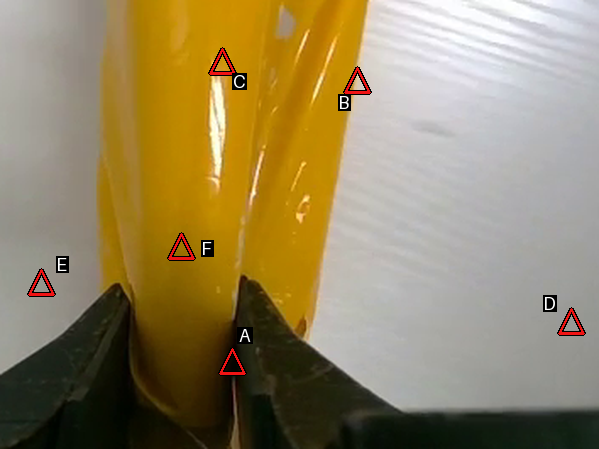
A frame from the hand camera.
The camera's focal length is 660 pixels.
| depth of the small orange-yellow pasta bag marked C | 0.11 meters |
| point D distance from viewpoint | 0.20 meters |
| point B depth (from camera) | 0.17 meters |
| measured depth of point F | 0.11 meters |
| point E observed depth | 0.17 meters |
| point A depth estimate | 0.12 meters |
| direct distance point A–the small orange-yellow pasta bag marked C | 0.05 meters |
